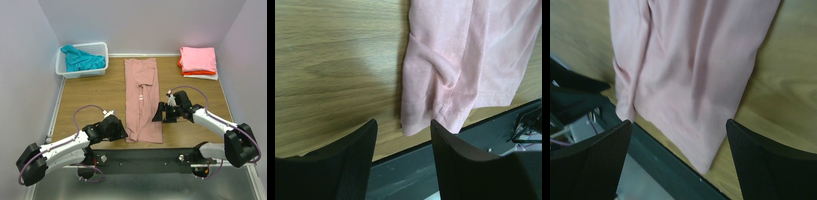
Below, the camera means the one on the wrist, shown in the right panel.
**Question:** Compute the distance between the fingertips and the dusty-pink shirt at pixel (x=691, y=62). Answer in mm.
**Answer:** 75 millimeters

